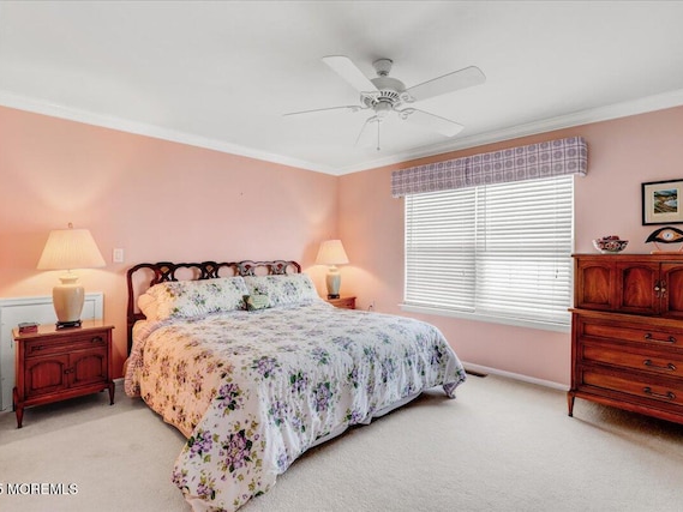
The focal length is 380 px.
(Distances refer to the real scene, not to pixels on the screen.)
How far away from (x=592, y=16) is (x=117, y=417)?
402cm

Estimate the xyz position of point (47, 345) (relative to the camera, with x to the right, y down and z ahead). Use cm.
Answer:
(-216, 66, 277)

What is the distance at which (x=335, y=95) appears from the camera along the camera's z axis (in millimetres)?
2945

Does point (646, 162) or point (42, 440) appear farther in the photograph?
point (646, 162)

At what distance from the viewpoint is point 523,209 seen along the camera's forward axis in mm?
3733

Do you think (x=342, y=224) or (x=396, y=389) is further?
(x=342, y=224)

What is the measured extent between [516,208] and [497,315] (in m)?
1.12

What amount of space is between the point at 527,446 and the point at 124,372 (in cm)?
347

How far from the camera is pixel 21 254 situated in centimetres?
305

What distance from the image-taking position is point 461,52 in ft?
7.67

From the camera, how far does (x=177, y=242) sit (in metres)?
3.91

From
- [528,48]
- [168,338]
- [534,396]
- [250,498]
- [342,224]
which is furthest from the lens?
[342,224]

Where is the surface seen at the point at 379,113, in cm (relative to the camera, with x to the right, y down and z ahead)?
(26, -98, 259)

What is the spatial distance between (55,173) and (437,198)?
3.76 m

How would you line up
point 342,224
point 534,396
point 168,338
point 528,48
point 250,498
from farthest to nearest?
point 342,224 > point 534,396 > point 168,338 > point 528,48 > point 250,498

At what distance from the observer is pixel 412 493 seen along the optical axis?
2.02 meters

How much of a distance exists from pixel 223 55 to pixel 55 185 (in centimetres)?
198

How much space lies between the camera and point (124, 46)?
2.29m

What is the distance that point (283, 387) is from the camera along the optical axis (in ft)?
7.19

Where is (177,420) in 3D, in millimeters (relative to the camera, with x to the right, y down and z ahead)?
(-1083, 1083, 2484)

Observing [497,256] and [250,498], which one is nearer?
[250,498]

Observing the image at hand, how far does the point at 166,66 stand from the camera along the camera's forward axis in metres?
2.53

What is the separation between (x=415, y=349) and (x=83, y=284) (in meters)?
2.94
